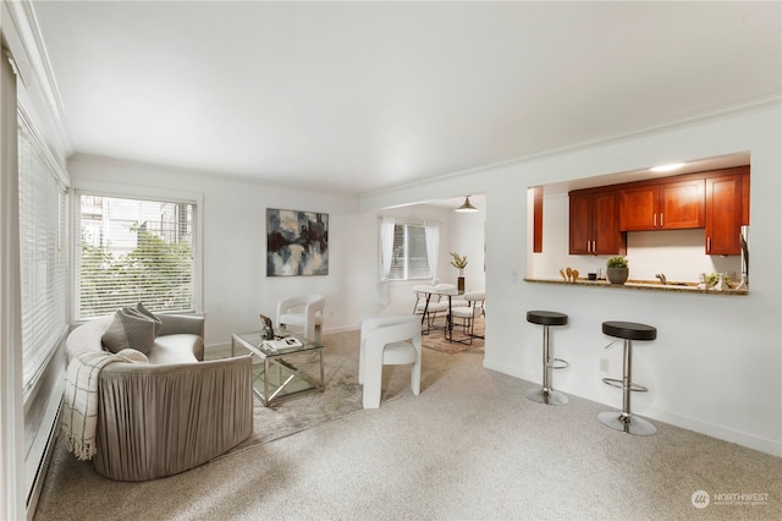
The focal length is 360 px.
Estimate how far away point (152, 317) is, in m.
3.602
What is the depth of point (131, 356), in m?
2.387
